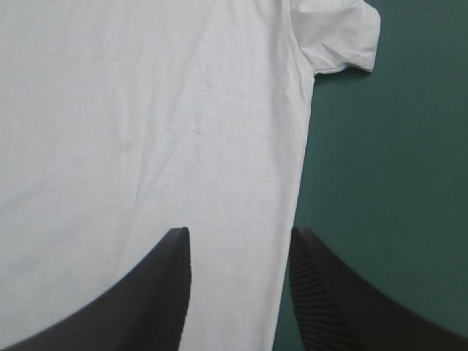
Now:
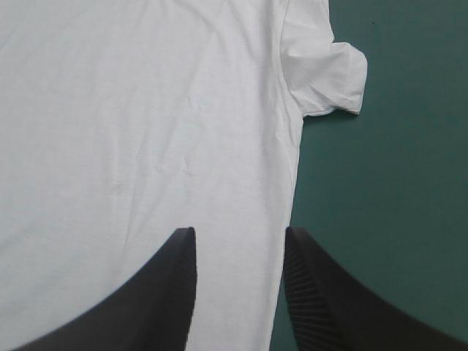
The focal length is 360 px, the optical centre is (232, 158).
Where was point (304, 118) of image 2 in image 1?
[315, 75]
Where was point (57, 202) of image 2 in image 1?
[67, 161]
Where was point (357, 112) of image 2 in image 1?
[370, 69]
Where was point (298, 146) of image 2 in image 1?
[309, 104]
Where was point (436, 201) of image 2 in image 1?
[451, 156]
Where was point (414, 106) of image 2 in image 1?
[430, 62]
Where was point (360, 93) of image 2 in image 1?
[373, 50]
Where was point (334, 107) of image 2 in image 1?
[346, 64]
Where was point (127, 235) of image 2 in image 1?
[138, 192]
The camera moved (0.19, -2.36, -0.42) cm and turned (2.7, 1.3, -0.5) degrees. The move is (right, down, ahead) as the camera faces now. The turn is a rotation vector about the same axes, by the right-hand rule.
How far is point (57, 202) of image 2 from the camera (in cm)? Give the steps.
Same point in image 1: (67, 161)
Lens distortion: small
With the camera's turn undone = (67, 161) rotated by (-2.7, -1.3, 0.5) degrees = (57, 177)
Shift in y = 177 - 202 = -25 px
Pixels from centre = 177 - 158 = 19 px
Depth = (focal length * move down - pixels from centre * move ahead) / shift = (360 * (-2.36) - 19 * (-0.42)) / (-25) = (-849.6 - (-7.98)) / (-25) = -841.62 / (-25) = 33.7 cm
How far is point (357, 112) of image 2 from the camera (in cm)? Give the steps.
Same point in image 1: (370, 69)
Lens distortion: small
With the camera's turn undone = (370, 69) rotated by (-2.7, -1.3, 0.5) degrees = (360, 89)
Shift in y = 89 - 112 = -23 px
Pixels from centre = 89 - 158 = -69 px
Depth = (focal length * move down - pixels from centre * move ahead) / shift = (360 * (-2.36) - (-69) * (-0.42)) / (-23) = (-849.6 - 28.98) / (-23) = -878.58 / (-23) = 38.2 cm
